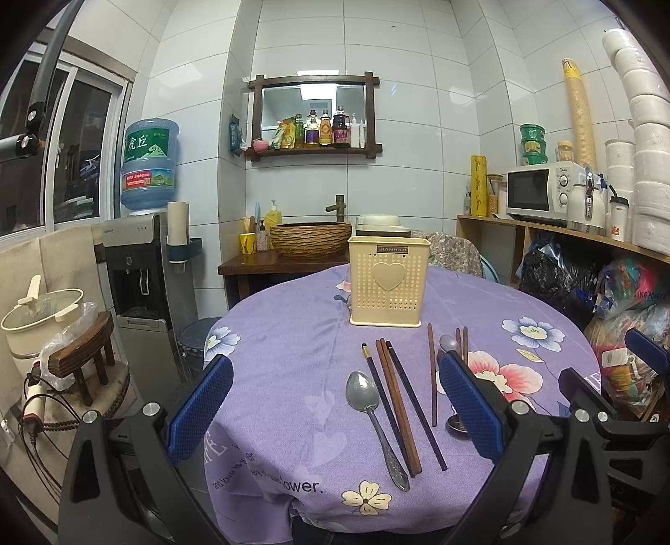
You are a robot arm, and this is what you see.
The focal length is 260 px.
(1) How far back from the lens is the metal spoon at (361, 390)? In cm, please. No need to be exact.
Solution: 27
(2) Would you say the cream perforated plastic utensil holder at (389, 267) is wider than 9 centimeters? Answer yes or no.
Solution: Yes.
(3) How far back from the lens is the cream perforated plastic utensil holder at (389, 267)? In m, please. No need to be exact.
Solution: 0.43
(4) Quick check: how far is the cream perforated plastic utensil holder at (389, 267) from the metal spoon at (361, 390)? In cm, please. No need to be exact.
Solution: 22
